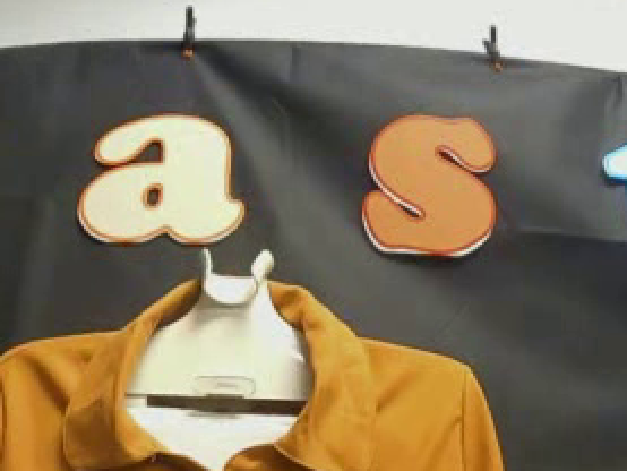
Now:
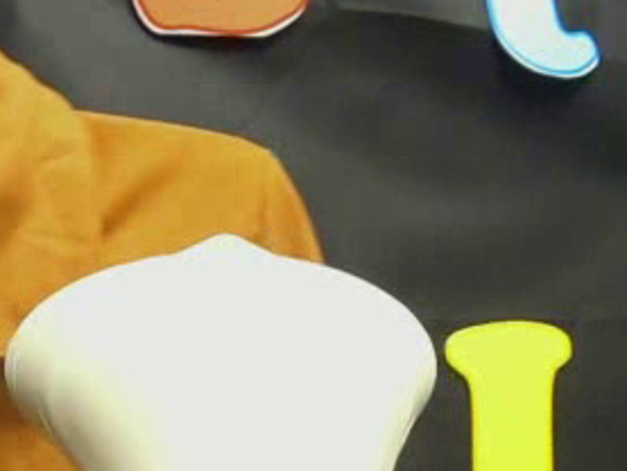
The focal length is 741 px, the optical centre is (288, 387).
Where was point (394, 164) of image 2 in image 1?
[563, 355]
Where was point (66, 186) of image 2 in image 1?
[357, 383]
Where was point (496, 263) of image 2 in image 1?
out of view
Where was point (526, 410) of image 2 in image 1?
out of view
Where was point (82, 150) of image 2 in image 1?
[364, 363]
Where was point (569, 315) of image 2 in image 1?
out of view
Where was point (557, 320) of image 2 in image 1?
out of view
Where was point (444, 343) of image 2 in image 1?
out of view
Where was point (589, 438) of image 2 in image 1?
out of view
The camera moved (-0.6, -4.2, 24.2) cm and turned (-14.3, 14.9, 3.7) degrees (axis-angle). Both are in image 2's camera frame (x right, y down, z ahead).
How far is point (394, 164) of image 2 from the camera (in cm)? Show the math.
Same point in image 1: (563, 355)
Lens distortion: too large to triangulate
Depth ≈ 77.1 cm
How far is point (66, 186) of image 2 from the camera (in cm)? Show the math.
Same point in image 1: (357, 383)
Lens distortion: too large to triangulate
Depth ≈ 26.8 cm
